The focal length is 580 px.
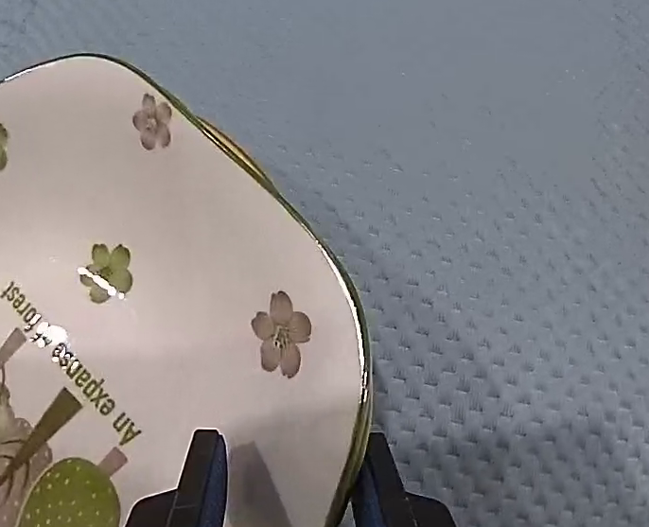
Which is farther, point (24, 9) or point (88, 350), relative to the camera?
point (24, 9)

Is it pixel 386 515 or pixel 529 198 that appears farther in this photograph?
pixel 529 198

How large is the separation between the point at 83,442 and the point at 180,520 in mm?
66

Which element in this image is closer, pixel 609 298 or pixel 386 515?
pixel 386 515

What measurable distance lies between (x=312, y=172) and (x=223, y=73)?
4.8 centimetres

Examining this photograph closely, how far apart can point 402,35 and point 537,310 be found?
0.094 metres

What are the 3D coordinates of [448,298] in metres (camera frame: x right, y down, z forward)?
(0.032, 0.009, 0.148)

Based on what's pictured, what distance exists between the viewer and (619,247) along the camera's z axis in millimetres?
147

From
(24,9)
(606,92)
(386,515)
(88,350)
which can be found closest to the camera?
(386,515)

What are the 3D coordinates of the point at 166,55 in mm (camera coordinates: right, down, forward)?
(-52, -71, 183)

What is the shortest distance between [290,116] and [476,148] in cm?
5.5

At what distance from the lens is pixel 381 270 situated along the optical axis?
0.151 m

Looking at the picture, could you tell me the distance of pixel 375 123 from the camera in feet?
0.543

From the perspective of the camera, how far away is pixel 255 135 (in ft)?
0.551

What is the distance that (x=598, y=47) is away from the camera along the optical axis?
16.7 centimetres

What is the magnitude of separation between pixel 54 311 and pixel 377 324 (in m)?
0.084

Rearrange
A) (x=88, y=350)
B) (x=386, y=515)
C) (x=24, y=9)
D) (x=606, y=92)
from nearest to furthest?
(x=386, y=515) → (x=88, y=350) → (x=606, y=92) → (x=24, y=9)

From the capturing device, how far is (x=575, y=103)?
161 millimetres

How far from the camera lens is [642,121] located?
0.516ft

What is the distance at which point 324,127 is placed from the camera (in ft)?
0.546

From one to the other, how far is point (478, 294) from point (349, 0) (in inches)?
4.19

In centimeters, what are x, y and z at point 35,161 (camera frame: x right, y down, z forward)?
(-7.5, -2.8, 13.7)

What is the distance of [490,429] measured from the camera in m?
0.136
